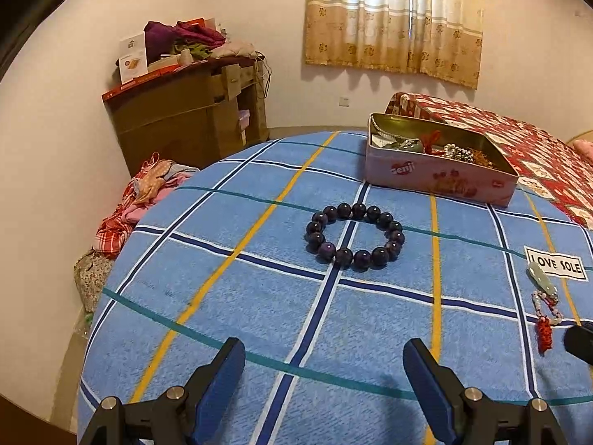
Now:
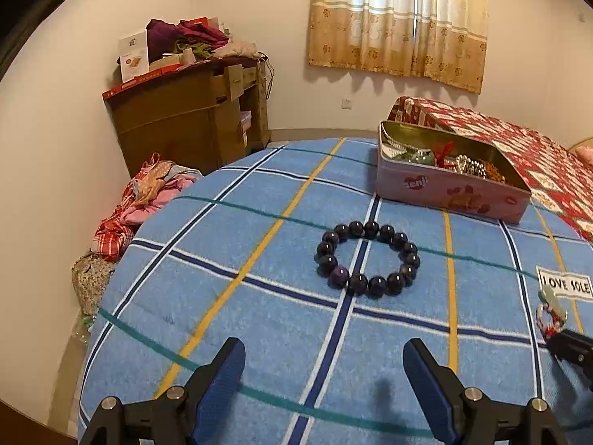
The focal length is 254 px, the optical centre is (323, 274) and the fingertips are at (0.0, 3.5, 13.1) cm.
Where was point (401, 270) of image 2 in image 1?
[386, 245]
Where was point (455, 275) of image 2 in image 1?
[440, 252]
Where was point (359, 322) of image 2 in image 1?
[344, 292]
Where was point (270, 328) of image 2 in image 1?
[261, 298]
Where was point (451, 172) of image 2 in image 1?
[437, 157]
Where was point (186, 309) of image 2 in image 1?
[184, 283]
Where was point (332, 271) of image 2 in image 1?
[320, 247]
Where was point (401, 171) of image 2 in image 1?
[388, 158]
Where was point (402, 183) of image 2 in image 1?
[390, 169]
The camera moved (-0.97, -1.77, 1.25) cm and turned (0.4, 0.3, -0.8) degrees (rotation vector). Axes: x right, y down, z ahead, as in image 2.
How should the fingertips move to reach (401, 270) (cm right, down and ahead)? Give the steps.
Same point in image 1: (386, 245)
Lens distortion: small
Without the rotation = (386, 245) rotated by (-0.4, -0.3, 0.8) degrees = (385, 248)
Parallax in y = 248 - 270 = -22 px
Pixels from centre = 248 - 274 = -26 px
Depth = (focal length × move down - pixels from centre × move ahead) / parallax = (254 × (-1.77) - (-26) × 1.25) / (-22) = (-449.58 - (-32.5)) / (-22) = -417.08 / (-22) = 19.0 cm
Right of the camera ≈ 6.1 cm
Down from the camera ≈ -0.3 cm
From the fingertips = (right, down, depth) - fingertips = (6.1, -0.3, 19.0) - (0.0, 3.5, 13.1) = (6.1, -3.8, 5.9) cm
Would the fingertips close on that exact spot? no
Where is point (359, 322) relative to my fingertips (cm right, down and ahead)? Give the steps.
Same point in image 1: (344, 292)
Lens distortion: small
Without the rotation = (344, 292) rotated by (-0.4, -0.3, 0.8) degrees = (342, 294)
Parallax in y = 294 - 322 = -28 px
Pixels from centre = 294 - 274 = 20 px
Depth = (focal length × move down - pixels from centre × move ahead) / parallax = (254 × (-1.77) - 20 × 1.25) / (-28) = (-449.58 - 25) / (-28) = -474.58 / (-28) = 16.9 cm
Right of the camera = (x - centre x) × depth / focal length = (359 - 323) × 16.9 / 254 = 2.4 cm
Down from the camera = (y - centre y) × depth / focal length = (322 - 274) × 16.9 / 254 = 3.2 cm
From the fingertips = (right, down, depth) - fingertips = (2.4, 3.2, 16.9) - (0.0, 3.5, 13.1) = (2.4, -0.3, 3.8) cm
Would the fingertips close on that exact spot? no
